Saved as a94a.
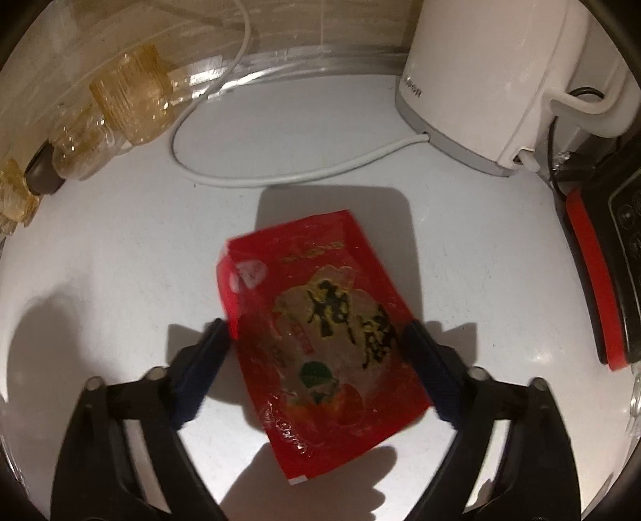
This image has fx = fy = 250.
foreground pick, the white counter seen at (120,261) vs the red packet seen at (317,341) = The red packet.
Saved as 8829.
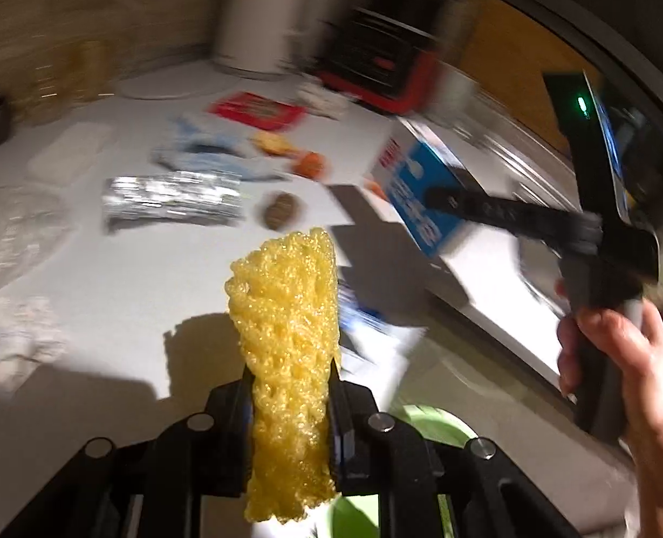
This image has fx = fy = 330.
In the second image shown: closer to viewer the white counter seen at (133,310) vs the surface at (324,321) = The surface at (324,321).
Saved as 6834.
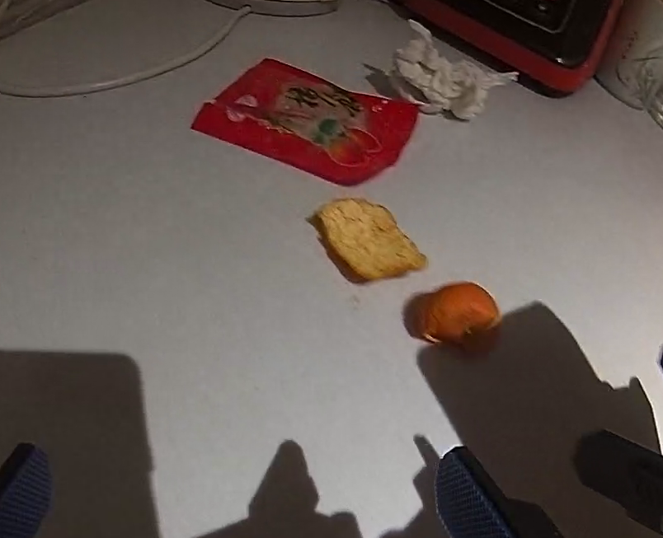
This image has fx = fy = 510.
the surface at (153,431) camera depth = 17.3 centimeters.
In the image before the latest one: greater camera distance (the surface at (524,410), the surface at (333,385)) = The surface at (524,410).
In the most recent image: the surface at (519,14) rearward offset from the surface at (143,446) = 22.8 centimeters.
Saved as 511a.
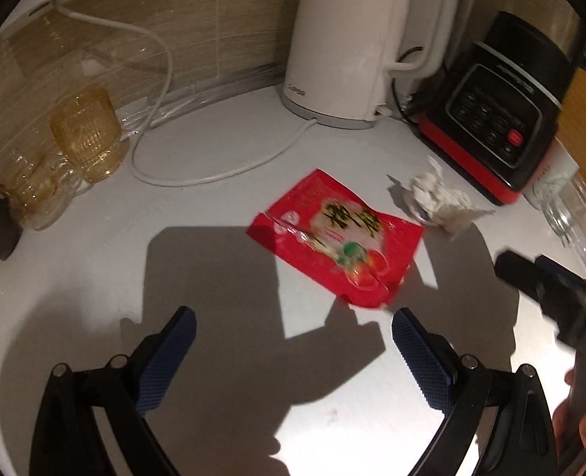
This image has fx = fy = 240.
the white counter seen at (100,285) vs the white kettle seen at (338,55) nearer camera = The white counter.
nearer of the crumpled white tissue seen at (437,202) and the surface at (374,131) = The crumpled white tissue seen at (437,202).
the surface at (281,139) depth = 26.1 centimeters.
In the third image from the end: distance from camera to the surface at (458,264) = 35.3 centimeters.
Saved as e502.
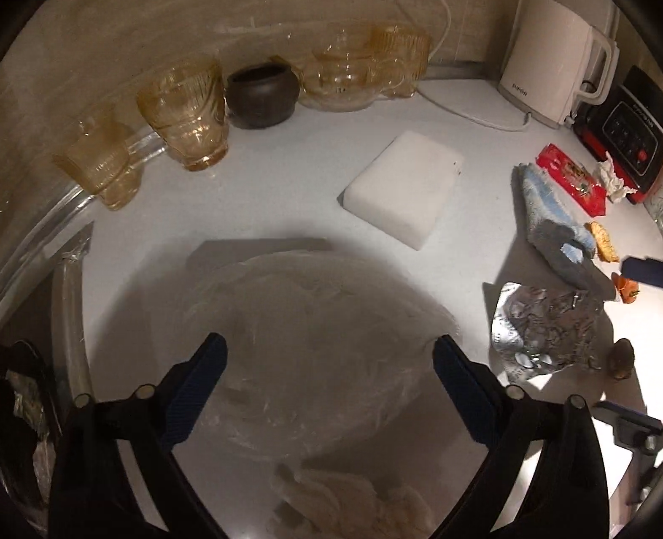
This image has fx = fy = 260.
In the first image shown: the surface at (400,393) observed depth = 9.1 centimeters.
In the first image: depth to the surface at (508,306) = 12.0 centimeters.
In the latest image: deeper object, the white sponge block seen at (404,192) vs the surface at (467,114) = The surface at (467,114).
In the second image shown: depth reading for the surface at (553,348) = 32.5 centimeters.
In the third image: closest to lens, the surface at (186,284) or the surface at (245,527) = The surface at (245,527).
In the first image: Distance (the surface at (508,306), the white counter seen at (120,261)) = 26.0 centimeters.
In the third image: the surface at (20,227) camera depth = 21.5 centimeters.
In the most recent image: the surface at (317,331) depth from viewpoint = 13.8 centimeters.
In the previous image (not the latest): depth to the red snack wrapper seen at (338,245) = 17.6 centimeters.
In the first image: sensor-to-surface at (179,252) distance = 13.4 centimeters.
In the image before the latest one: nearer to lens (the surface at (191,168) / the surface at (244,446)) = The surface at (244,446).
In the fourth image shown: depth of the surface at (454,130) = 25.4 centimeters.
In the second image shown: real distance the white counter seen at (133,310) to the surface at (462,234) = 24.7 centimeters.
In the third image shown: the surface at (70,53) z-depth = 31.9 centimeters.
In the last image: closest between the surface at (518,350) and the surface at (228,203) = The surface at (518,350).
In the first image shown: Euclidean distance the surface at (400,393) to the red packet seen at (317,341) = 4.4 centimeters.
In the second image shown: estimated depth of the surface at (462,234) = 24.2 centimeters.
